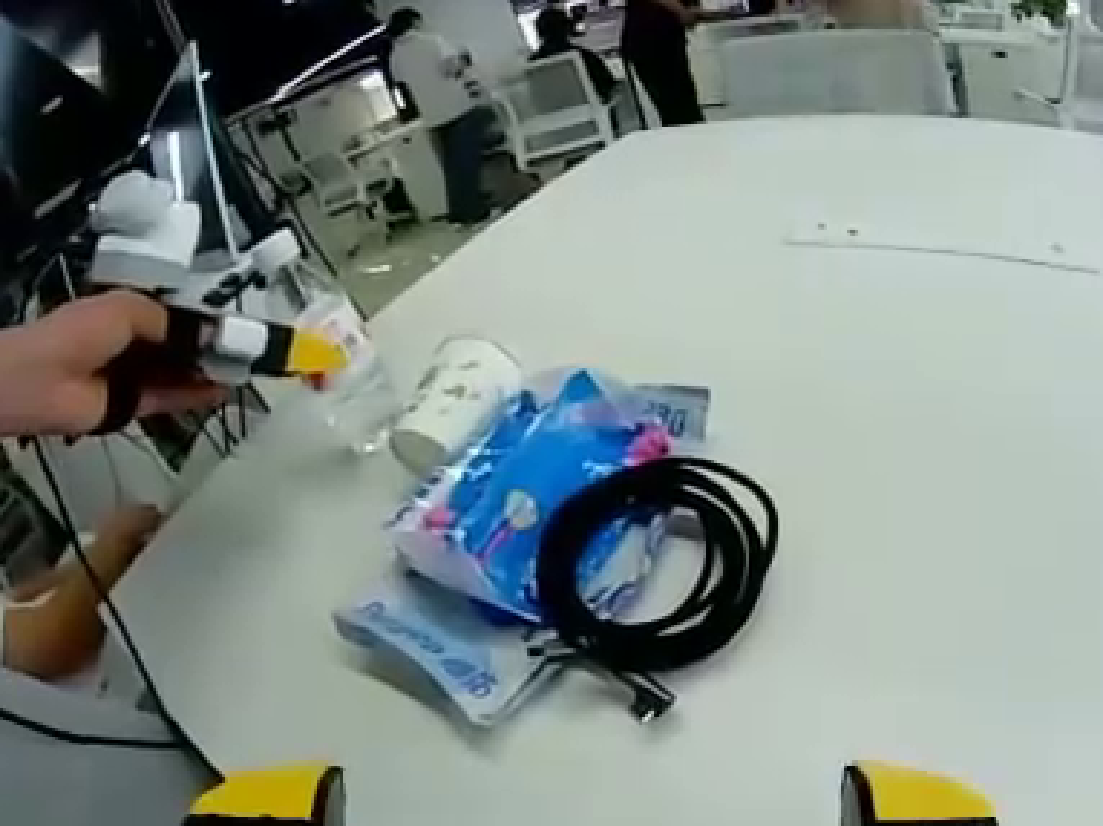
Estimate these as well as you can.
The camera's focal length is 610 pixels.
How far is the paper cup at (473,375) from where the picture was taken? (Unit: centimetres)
36.5 centimetres
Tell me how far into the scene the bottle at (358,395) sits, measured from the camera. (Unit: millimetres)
414 millimetres
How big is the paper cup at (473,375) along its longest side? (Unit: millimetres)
91 millimetres
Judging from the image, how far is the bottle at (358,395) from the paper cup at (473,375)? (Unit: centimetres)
10.5 centimetres
